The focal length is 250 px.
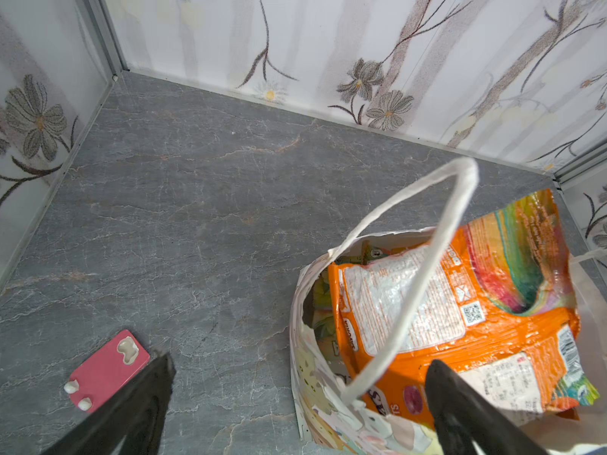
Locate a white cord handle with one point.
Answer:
[419,276]

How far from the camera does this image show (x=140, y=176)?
1.345 feet

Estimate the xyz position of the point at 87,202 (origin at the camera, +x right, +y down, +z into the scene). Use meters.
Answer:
(-0.322, -0.035, 0.372)

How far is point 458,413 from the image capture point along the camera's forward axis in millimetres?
76

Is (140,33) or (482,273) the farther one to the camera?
(140,33)

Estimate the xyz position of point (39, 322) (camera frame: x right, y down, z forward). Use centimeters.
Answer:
(-31.8, 10.7, 30.1)

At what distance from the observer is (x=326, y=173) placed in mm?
516

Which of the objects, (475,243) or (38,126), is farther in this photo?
(38,126)

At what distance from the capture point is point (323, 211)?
47.7 centimetres

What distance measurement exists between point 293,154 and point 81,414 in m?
0.467

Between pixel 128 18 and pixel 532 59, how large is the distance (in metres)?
0.787

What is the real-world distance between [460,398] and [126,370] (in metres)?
0.355

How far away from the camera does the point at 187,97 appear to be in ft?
1.655

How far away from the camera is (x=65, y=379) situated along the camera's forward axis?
11.30 inches

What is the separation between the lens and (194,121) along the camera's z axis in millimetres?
484

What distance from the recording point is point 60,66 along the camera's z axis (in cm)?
39.2

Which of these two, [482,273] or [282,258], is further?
[282,258]

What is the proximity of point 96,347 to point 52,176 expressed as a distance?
283 mm

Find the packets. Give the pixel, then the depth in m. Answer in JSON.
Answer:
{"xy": [439, 315], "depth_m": 0.157}
